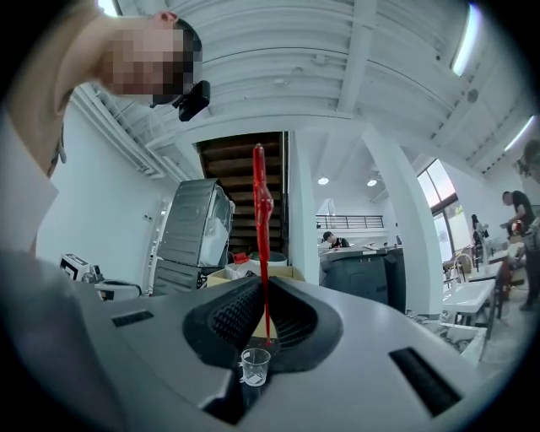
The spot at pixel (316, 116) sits 1146 millimeters from the camera.
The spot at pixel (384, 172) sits 966 millimeters from the camera.
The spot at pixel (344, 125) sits 1171 millimeters from the camera.
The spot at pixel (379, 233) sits 3906 millimeters from the camera.
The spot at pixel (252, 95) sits 1158 millimeters from the camera.
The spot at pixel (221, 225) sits 1233 millimeters from the camera.
